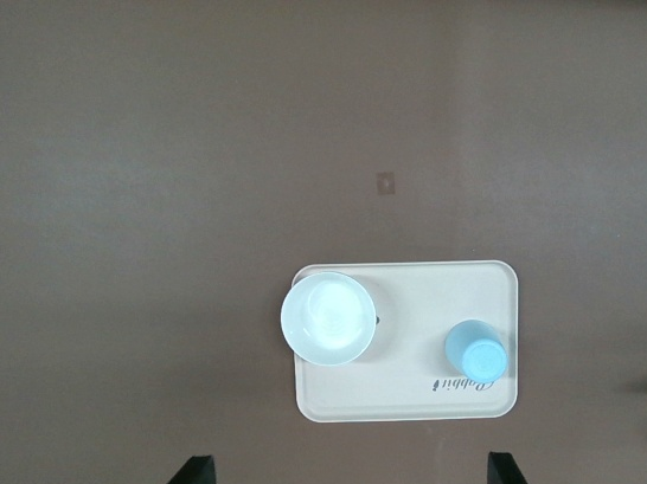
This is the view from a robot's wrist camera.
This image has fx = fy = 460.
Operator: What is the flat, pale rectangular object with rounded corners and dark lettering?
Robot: It is a serving tray.
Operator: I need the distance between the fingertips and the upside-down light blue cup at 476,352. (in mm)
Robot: 387 mm.
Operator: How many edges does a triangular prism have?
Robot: Nine edges
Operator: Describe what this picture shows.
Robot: Seen from above, a white bowl and a light blue cup sit on a pale rectangular tray on a plain brown surface, with two dark gripper tips at the bottom edge.
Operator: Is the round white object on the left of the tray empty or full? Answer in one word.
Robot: Empty
